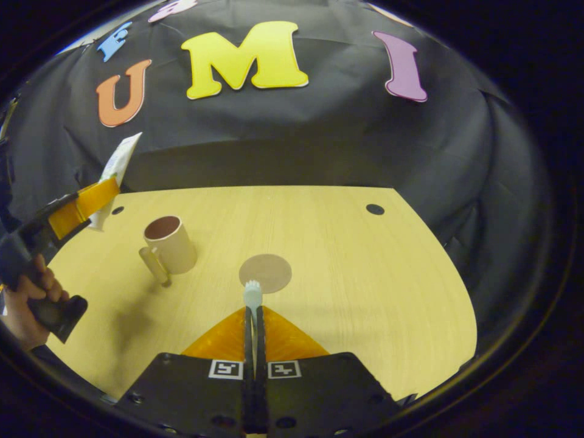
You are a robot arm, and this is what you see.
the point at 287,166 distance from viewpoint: 0.564 m
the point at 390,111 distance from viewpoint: 0.419 m
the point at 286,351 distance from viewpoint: 0.079 m
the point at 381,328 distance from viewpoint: 0.234 m
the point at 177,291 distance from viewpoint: 0.276 m
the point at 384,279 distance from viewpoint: 0.316 m
